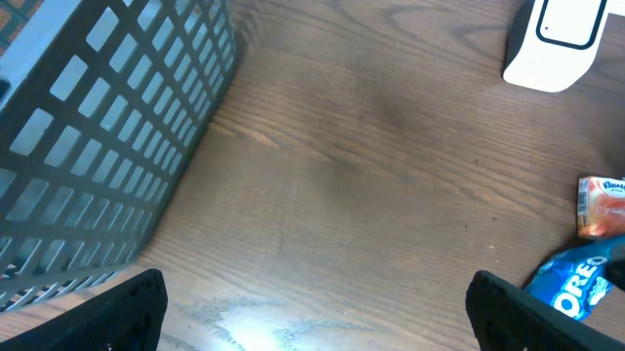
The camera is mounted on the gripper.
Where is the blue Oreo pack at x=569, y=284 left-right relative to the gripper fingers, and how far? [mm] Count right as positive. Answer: +278
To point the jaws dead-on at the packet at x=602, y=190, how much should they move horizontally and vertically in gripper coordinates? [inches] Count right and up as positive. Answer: +13.7, -4.3
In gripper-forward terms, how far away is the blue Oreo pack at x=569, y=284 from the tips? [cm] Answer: 18.5
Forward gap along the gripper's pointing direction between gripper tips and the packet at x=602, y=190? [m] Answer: 0.264
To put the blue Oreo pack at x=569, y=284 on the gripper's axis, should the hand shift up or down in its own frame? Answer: down
